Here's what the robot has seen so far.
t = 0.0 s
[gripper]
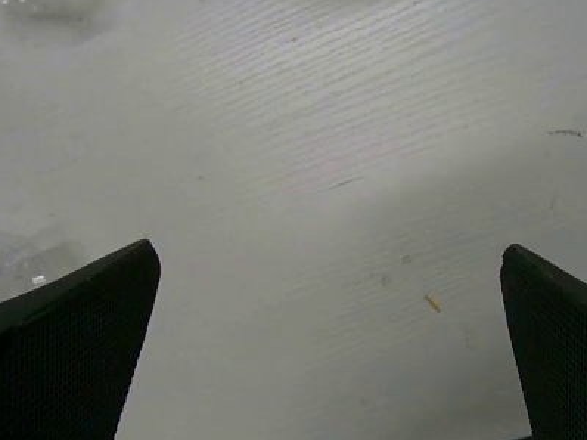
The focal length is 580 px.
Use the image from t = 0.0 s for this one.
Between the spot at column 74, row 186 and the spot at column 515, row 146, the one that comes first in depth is the spot at column 515, row 146.
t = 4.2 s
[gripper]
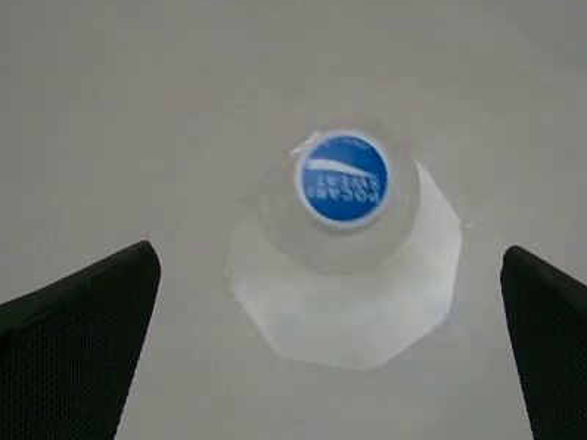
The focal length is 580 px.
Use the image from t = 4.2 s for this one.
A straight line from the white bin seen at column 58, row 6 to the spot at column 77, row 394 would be 3 in long.
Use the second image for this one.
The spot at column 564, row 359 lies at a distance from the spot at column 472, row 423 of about 12 in.
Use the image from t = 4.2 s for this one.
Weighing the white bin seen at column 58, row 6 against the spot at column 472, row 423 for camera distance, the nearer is the white bin seen at column 58, row 6.
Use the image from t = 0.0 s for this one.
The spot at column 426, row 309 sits 12 in from the camera.
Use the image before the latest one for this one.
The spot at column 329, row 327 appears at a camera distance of 12 in.
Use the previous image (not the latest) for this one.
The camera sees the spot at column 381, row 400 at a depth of 12 in.
